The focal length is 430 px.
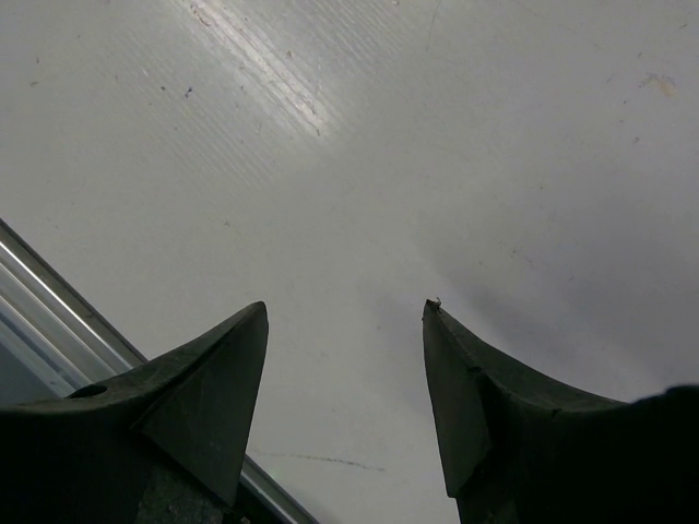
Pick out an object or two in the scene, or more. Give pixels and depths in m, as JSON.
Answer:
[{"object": "metal rail", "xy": [67, 328], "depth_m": 0.327}]

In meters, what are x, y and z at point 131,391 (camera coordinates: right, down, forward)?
(-0.040, 0.023, 0.075)

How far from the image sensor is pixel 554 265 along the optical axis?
0.210 meters

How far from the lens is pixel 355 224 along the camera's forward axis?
0.762 ft

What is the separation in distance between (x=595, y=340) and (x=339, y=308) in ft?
0.453

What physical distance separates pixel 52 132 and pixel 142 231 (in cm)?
8.2

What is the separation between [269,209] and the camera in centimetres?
24.3

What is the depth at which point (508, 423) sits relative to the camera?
2.47 inches

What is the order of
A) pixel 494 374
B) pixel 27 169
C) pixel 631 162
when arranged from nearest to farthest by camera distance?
pixel 494 374 < pixel 631 162 < pixel 27 169

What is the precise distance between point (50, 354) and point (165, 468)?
345 mm

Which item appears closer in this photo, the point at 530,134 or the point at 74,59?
the point at 530,134

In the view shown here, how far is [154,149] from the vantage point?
0.250 meters

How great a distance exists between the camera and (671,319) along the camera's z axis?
0.204 metres

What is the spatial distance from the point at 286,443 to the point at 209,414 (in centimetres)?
23.7

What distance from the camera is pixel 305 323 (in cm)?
26.5

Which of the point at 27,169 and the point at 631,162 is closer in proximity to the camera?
the point at 631,162

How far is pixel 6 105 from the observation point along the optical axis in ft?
0.884

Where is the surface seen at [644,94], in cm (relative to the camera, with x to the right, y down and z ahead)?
(11.9, -6.9, 17.6)
